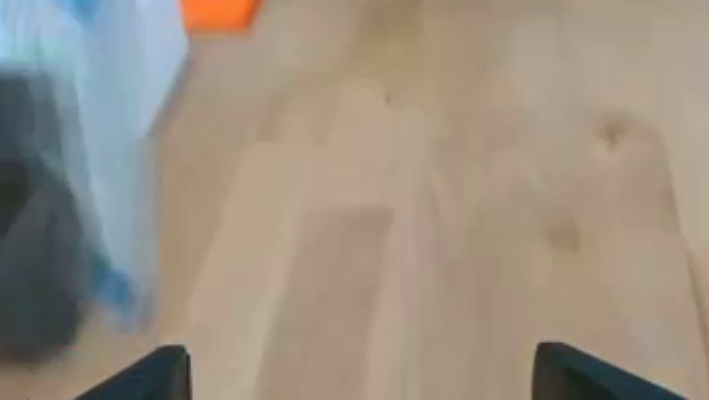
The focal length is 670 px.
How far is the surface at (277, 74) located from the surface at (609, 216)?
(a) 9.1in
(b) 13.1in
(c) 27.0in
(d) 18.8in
(a) 9.1in

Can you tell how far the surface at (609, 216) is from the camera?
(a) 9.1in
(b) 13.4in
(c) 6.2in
(b) 13.4in

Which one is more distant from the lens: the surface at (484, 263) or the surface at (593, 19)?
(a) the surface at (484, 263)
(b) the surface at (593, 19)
(b) the surface at (593, 19)

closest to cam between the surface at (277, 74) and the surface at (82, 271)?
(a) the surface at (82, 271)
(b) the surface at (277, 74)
(a) the surface at (82, 271)

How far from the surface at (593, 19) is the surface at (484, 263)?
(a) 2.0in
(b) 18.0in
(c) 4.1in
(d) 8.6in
(d) 8.6in

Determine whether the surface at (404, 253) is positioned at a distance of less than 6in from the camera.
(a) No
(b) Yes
(a) No

